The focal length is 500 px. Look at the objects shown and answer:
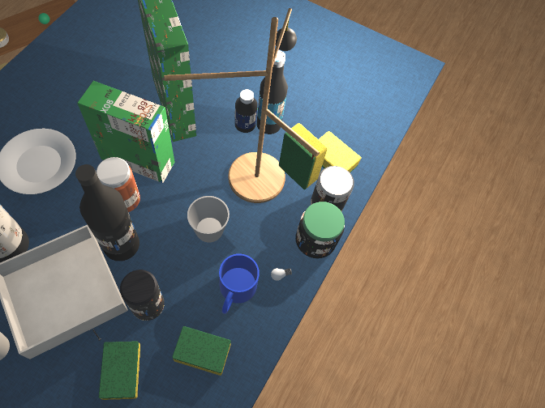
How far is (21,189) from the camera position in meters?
1.051

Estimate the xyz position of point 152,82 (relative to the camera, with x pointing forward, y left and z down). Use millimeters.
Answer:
(1227, 300, -302)

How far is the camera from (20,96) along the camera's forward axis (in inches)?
46.33

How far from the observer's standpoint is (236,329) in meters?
0.977

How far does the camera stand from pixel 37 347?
0.888 m

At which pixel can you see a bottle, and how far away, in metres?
(107, 216), 0.845 metres

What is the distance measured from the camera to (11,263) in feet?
3.126

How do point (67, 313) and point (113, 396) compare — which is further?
point (67, 313)

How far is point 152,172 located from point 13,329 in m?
0.411

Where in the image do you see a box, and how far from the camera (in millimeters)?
[128,129], 951 millimeters

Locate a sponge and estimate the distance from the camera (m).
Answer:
(302,157), 0.902 m

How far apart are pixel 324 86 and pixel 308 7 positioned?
0.906 ft

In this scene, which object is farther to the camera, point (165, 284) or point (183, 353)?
point (165, 284)

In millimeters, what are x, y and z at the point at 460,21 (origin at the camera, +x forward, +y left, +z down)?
(2613, -966, -942)

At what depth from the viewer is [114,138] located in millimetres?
1006

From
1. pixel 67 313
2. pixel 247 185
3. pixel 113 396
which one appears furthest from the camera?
pixel 247 185

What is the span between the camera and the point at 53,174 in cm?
108.8

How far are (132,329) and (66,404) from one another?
0.171 m

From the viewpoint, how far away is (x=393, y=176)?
7.089 ft

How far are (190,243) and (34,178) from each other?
38.1 cm
